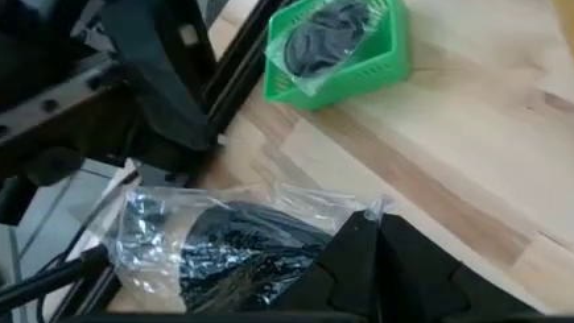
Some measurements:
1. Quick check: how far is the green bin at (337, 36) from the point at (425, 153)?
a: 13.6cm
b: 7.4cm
a
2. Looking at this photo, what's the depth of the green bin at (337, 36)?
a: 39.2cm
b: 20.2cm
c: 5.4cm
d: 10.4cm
a
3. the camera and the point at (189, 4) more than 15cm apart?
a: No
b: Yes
b
